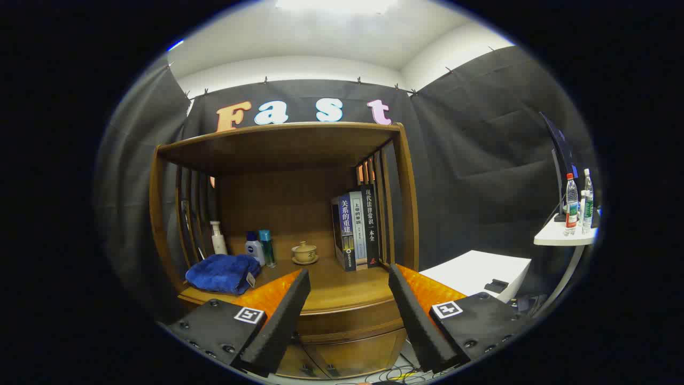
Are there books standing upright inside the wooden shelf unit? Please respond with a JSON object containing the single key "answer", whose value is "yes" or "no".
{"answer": "yes"}
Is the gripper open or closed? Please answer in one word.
Open
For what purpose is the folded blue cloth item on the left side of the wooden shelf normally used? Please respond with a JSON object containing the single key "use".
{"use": "drying or wiping"}
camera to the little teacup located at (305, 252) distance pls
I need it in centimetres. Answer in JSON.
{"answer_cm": 53.0}
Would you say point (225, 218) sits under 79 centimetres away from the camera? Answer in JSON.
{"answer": true}
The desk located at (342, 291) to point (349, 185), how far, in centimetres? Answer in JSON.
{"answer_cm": 45.4}
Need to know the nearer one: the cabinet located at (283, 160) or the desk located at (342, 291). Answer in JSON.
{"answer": "desk"}
